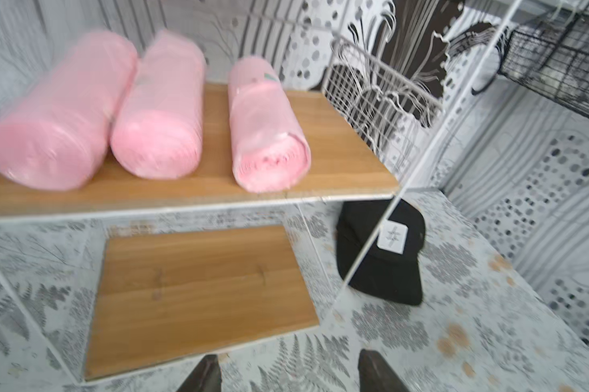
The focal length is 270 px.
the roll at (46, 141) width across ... 5.6 centimetres
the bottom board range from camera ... 39.1 centimetres
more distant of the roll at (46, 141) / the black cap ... the black cap
